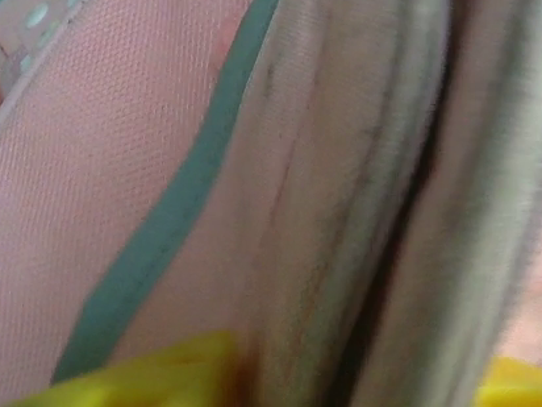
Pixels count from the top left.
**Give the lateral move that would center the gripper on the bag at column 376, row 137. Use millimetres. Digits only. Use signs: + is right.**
+7

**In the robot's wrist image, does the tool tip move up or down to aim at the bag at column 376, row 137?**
up

